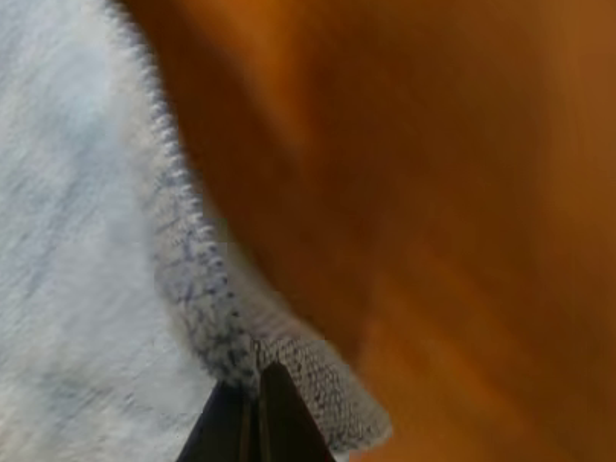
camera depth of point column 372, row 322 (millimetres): 196
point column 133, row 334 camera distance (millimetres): 148
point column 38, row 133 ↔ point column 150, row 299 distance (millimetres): 59
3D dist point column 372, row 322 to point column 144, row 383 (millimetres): 89
